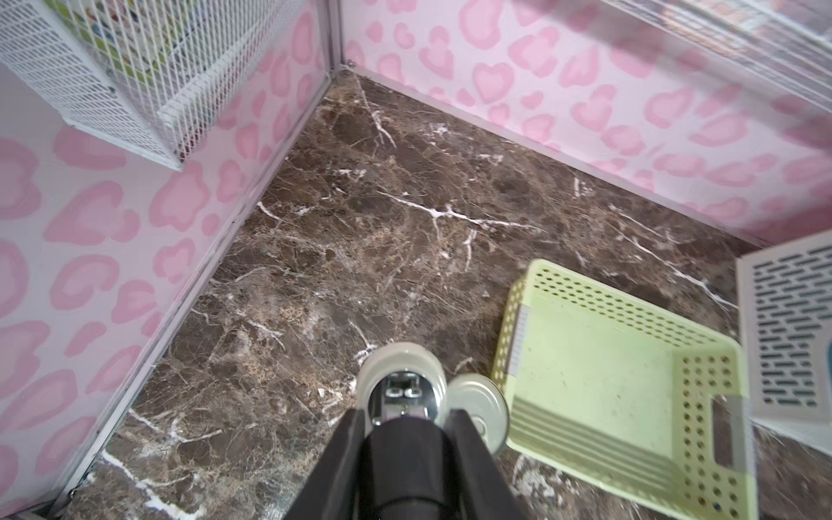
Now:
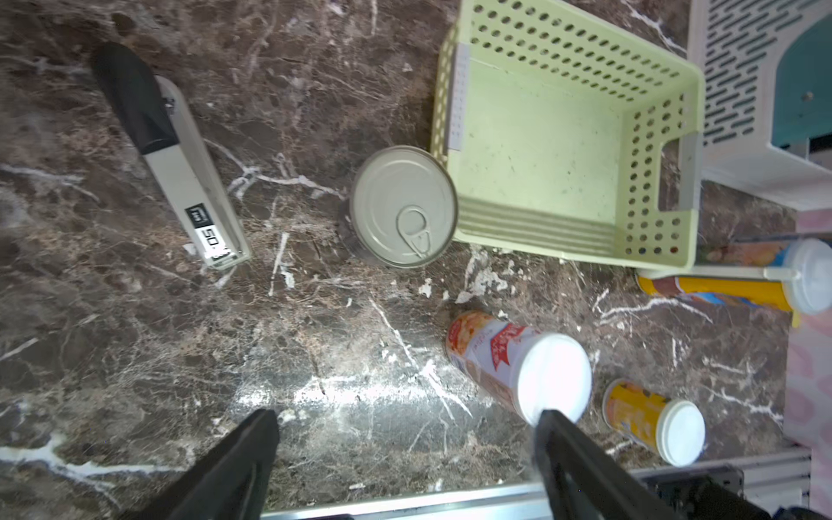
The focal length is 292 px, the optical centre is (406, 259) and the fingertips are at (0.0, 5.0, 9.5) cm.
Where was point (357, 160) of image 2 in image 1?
[440, 352]
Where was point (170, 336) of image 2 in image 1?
[289, 454]
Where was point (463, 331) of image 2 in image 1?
out of view
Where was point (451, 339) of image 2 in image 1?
out of view
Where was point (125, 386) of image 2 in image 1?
[252, 484]
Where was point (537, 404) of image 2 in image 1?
out of view
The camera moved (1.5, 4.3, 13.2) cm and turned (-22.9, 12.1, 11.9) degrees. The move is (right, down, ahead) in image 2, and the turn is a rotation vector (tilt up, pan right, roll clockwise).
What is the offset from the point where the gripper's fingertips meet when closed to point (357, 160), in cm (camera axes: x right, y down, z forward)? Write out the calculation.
Match in image 1: (440, 352)
Lens distortion: small, but non-square pixels can throw off triangulation
Depth by eye ≈ 28.7 cm
Right of the camera ≈ -4.8 cm
Down from the camera ≈ -9.1 cm
Offset = (right, down, depth) − fingertips = (-4.8, -9.1, 28.7) − (0.0, 5.0, 9.5) = (-4.8, -14.1, 19.2) cm
Between the fingers? no
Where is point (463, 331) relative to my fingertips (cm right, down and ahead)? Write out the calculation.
Match in image 1: out of view, so can't triangulate
Depth by eye ≈ 28.4 cm
Right of the camera ≈ 5.5 cm
Down from the camera ≈ 6.6 cm
Offset = (right, down, depth) − fingertips = (5.5, 6.6, 28.4) − (0.0, 5.0, 9.5) = (5.5, 1.6, 18.9) cm
Between the fingers? no
